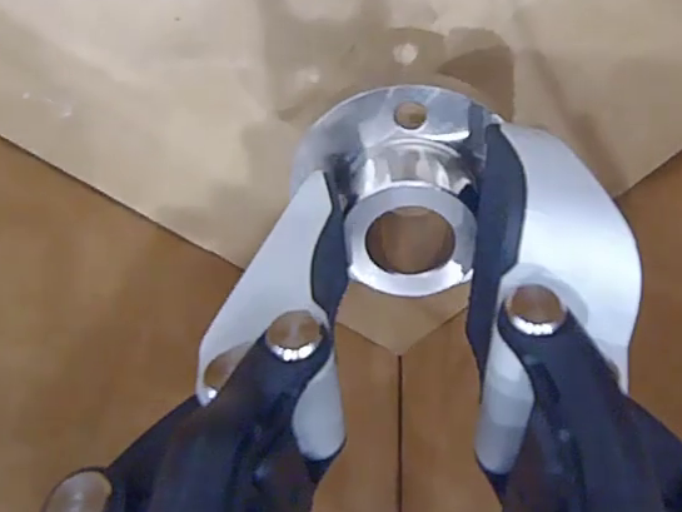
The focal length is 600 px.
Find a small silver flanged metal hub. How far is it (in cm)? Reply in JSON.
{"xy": [402, 150], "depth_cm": 12.8}
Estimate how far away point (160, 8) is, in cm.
15.6
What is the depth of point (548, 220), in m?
0.095
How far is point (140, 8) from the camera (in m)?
0.156
